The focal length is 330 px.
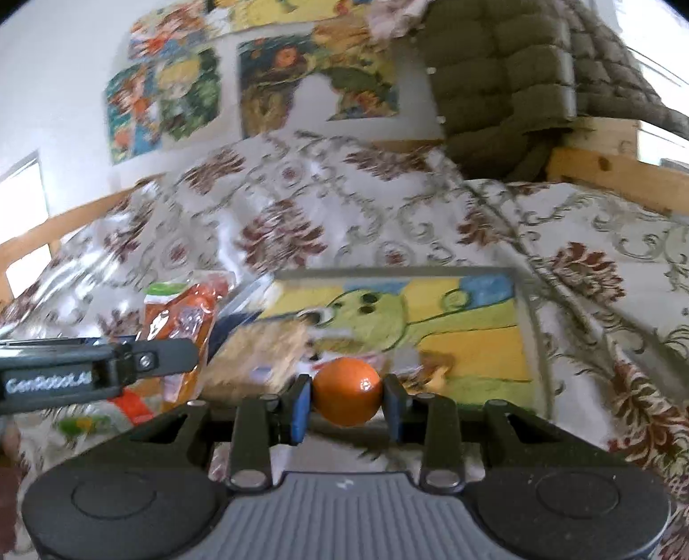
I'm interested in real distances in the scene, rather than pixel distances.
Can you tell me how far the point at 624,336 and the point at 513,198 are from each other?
1.185 ft

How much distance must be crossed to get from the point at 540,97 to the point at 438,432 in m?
0.64

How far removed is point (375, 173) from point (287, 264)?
26.6 centimetres

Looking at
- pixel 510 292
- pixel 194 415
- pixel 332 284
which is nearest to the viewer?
pixel 194 415

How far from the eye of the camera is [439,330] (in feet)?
1.11

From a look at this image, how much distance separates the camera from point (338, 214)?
1.939 feet

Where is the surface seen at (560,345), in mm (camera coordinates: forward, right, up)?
(265, 208, -60)

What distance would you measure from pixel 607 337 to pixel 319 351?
0.27 meters

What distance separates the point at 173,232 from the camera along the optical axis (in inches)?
22.38

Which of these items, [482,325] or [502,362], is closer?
[502,362]

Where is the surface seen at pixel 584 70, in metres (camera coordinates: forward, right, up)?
(0.464, 0.514, 0.468)

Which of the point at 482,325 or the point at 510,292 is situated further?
the point at 510,292

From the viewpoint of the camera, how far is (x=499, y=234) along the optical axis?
19.28 inches

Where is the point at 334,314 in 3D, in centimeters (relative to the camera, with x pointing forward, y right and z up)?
(40.8, -1.2, -4.3)

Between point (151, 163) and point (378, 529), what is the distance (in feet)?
4.26

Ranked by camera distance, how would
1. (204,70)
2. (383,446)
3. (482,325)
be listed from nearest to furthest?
1. (383,446)
2. (482,325)
3. (204,70)

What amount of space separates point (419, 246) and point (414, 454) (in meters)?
0.39

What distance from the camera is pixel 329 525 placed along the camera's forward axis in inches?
1.63

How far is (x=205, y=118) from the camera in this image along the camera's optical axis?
3.201ft

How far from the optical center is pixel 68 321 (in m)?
0.34

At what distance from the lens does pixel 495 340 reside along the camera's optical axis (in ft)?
0.99

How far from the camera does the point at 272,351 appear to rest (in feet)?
0.86
